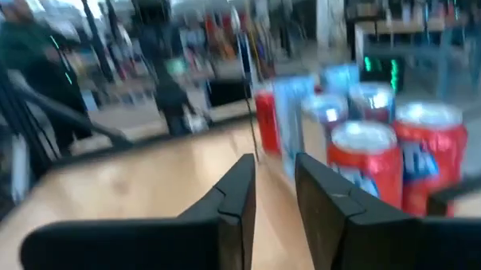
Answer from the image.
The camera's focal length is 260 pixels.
quick check: the cans at x=365, y=162 left or right of the tool tip
Tell me briefly.
Right, that's it.
What depth does the camera see the cans at x=365, y=162 at? No need to be exact. Tell me briefly.
21 cm or so.
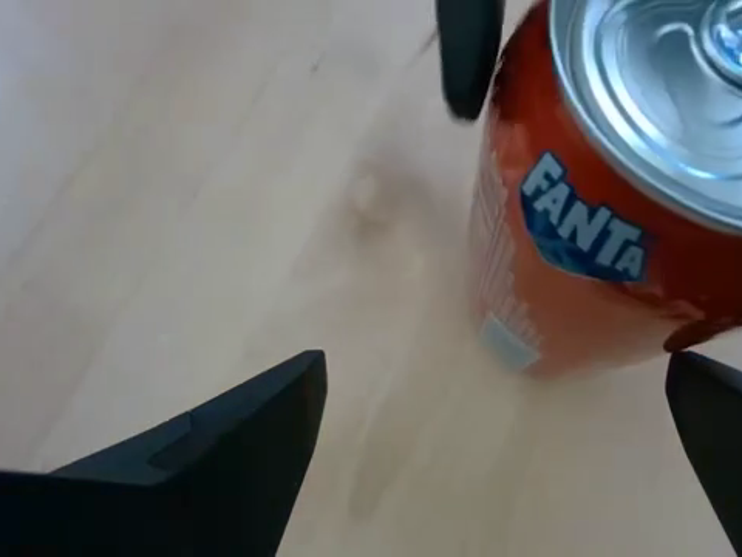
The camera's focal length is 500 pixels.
quick check: the can at x=643, y=201 left or right of the tool tip
Tell me briefly.
Right, that's it.
What depth does the camera see the can at x=643, y=201 at? No need to be exact. Tell me briefly.
7 cm or so.
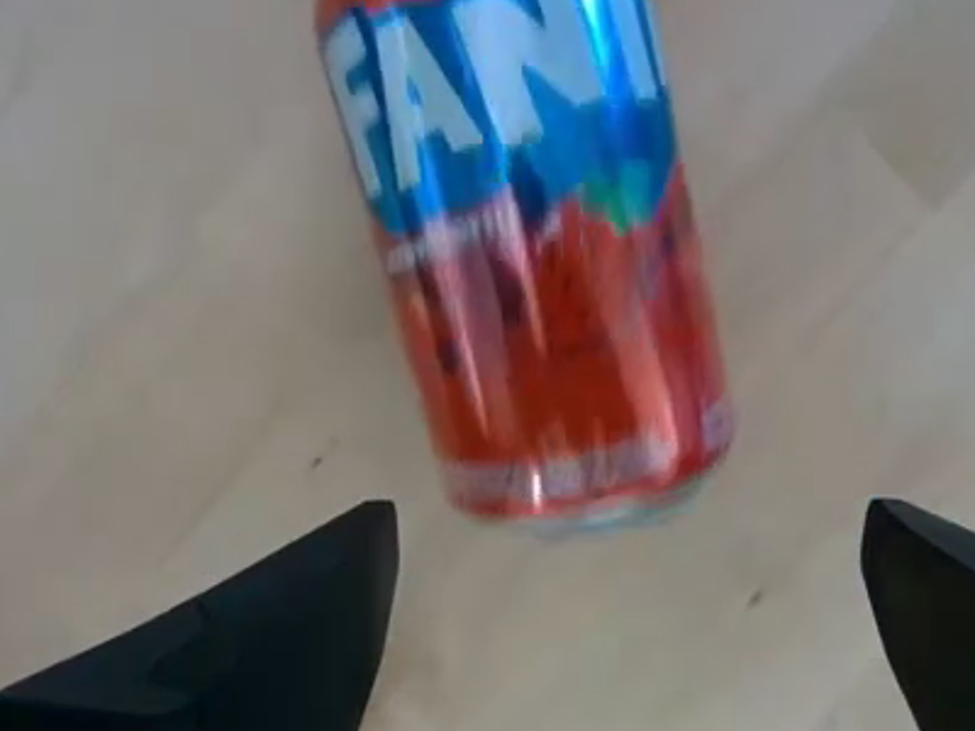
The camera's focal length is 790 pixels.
quick check: the red can at x=530, y=242 left or right of the tool tip
Tell me briefly.
Left, that's it.
What depth does the camera see the red can at x=530, y=242 at? No need to be exact. Tell me briefly.
13 cm or so.
